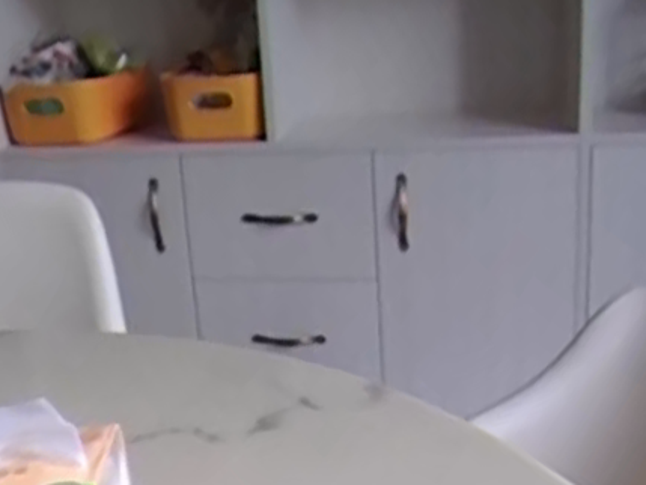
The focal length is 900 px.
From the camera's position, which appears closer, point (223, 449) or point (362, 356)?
point (223, 449)

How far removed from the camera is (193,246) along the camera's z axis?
172.7 centimetres

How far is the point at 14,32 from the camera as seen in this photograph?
1717 mm

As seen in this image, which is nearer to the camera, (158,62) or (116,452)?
(116,452)

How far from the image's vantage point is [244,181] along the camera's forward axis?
1672 millimetres

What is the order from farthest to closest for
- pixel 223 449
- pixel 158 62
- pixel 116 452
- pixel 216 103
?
pixel 158 62 → pixel 216 103 → pixel 223 449 → pixel 116 452

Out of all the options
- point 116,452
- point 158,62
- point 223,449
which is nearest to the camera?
point 116,452

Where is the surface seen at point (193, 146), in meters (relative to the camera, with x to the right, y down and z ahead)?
(-0.240, -0.177, 1.662)

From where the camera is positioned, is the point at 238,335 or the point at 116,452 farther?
the point at 238,335

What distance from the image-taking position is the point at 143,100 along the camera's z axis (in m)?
1.937

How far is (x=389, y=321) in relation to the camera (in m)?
1.723

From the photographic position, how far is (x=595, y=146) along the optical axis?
5.822 feet

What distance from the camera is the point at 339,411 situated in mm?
765

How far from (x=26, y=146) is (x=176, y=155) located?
314mm

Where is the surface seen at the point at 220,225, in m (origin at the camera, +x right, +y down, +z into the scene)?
(-0.194, -0.033, 1.701)

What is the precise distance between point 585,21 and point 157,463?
1.276 meters

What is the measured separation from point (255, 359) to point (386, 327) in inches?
36.26

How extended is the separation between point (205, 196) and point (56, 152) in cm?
31.0

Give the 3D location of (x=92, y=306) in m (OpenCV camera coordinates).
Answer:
(-0.321, 0.089, 1.251)

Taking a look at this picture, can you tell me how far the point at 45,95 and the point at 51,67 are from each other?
0.182 feet

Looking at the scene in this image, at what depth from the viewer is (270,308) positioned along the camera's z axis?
5.745 feet

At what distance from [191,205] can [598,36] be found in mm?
825

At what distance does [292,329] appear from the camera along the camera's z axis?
177.2cm
